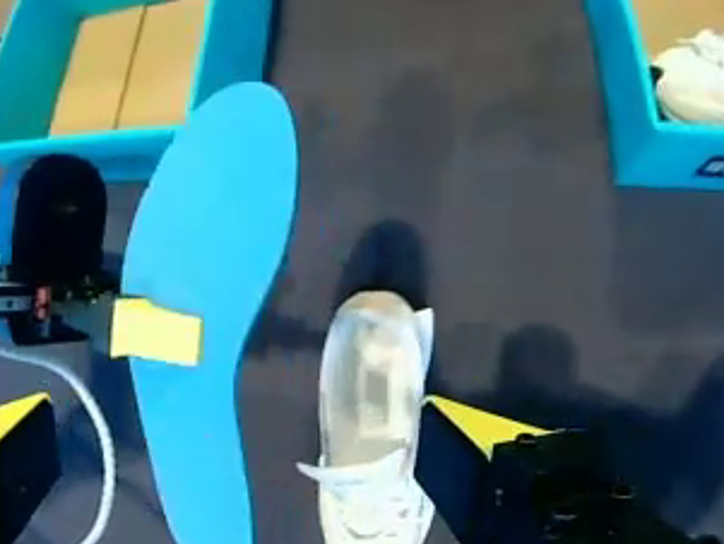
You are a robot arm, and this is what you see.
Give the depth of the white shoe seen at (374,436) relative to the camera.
465 mm, roughly.
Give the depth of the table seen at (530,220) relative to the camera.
495 mm, roughly.
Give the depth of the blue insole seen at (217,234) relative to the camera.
220 mm, roughly.
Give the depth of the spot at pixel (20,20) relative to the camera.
549 mm, roughly.
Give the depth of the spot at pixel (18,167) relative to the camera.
227 mm, roughly.
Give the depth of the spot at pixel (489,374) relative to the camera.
481 mm, roughly.
